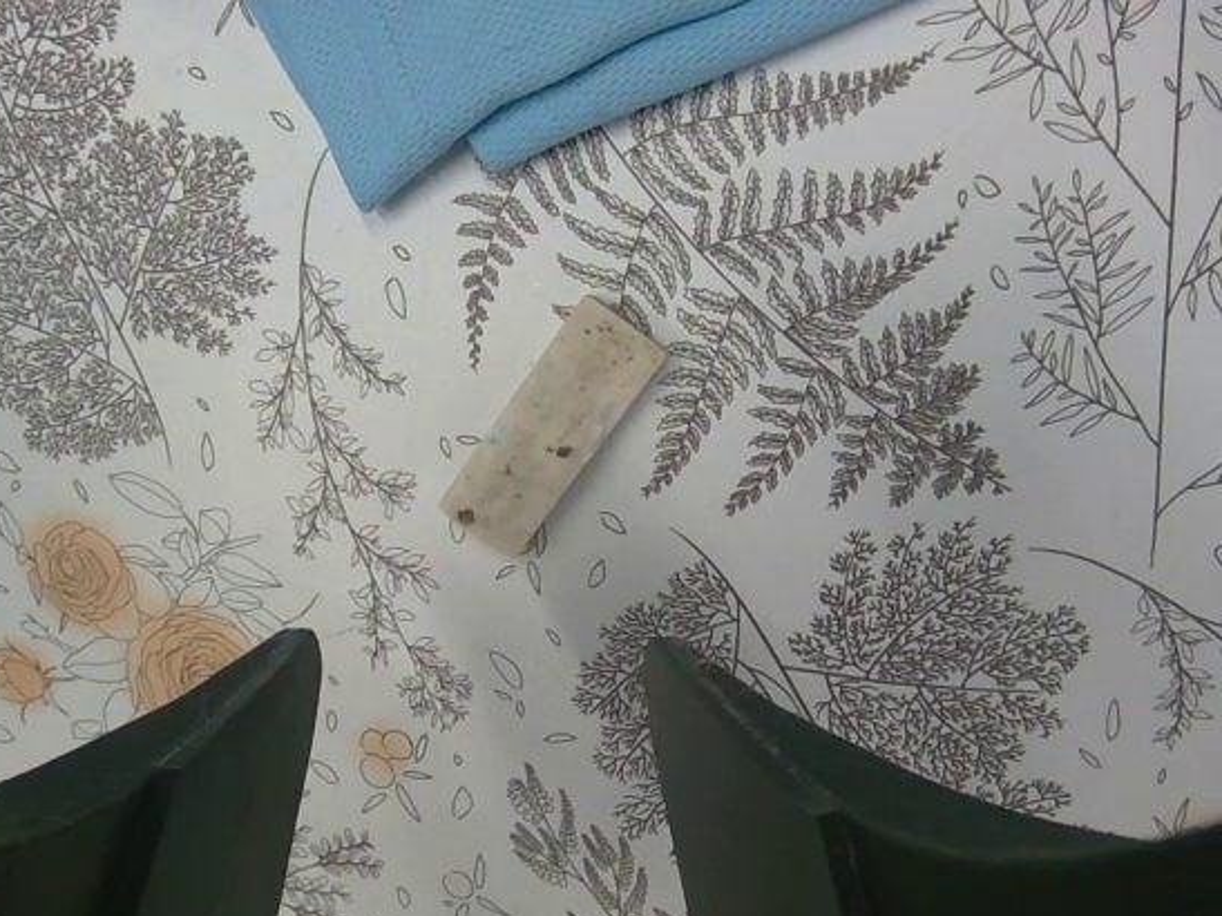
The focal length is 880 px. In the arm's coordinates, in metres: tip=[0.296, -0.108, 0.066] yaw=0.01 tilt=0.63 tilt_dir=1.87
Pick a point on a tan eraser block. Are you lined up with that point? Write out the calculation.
Tan eraser block: at (599, 363)
Going straight down, the gripper lands at: (531, 561)
Error right in the picture ≈ 0.014 m
Error up in the picture ≈ 0.045 m
Picture right, in the arm's axes = (cos(yaw), sin(yaw)) = (cos(0.01), sin(0.01)) = (1.000, 0.010)
Picture up, in the arm's axes = (-sin(yaw), cos(yaw)) = (-0.010, 1.000)
Move = error right × picture right + error up × picture up = 0.014 × (1.000, 0.010) + 0.045 × (-0.010, 1.000) = (0.014, 0.045) m
Goal = tip + move = (0.296, -0.108) + (0.014, 0.045) = (0.310, -0.063) m
Distance to move = √(0.014² + 0.045²) = 0.047 m
Lined up (within 0.02 m)? 0.047 ≥ 0.02, so no
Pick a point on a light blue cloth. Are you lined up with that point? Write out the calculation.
Light blue cloth: at (401, 77)
Going straight down, the gripper lands at: (531, 561)
Error right in the picture ≈ -0.026 m
Error up in the picture ≈ 0.098 m
Picture right, in the arm's axes = (cos(yaw), sin(yaw)) = (cos(0.01), sin(0.01)) = (1.000, 0.010)
Picture up, in the arm's axes = (-sin(yaw), cos(yaw)) = (-0.010, 1.000)
Move = error right × picture right + error up × picture up = -0.026 × (1.000, 0.010) + 0.098 × (-0.010, 1.000) = (-0.027, 0.098) m
Goal = tip + move = (0.296, -0.108) + (-0.027, 0.098) = (0.269, -0.010) m
Distance to move = √((-0.027)² + 0.098²) = 0.102 m
Lined up (within 0.02 m)? 0.102 ≥ 0.02, so no
